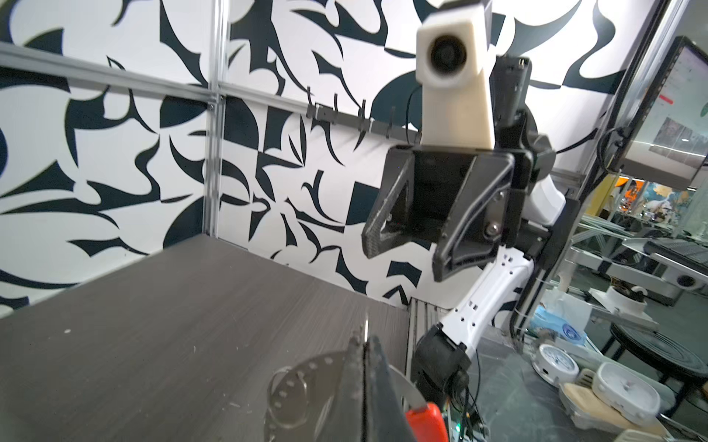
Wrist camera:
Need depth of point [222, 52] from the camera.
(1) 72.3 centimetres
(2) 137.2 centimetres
(1)
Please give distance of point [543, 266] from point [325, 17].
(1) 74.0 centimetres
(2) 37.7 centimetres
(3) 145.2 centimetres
(1)
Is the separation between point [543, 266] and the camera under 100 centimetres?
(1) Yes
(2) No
(1)
